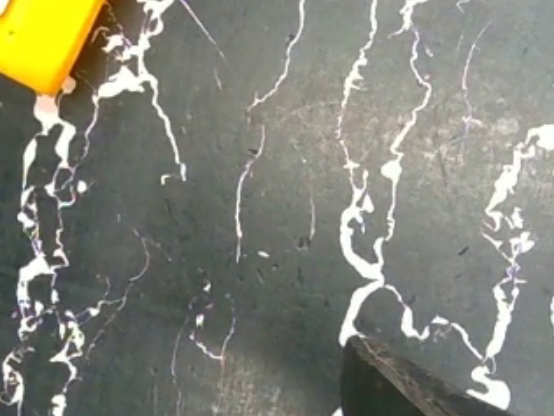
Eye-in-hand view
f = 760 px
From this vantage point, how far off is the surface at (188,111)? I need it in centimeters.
~30.6 cm

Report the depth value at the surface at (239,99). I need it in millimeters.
~305 mm

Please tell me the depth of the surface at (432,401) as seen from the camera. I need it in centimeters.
~10.6 cm

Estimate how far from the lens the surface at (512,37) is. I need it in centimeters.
~29.7 cm

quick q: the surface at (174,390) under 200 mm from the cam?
no

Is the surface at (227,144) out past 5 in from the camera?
yes

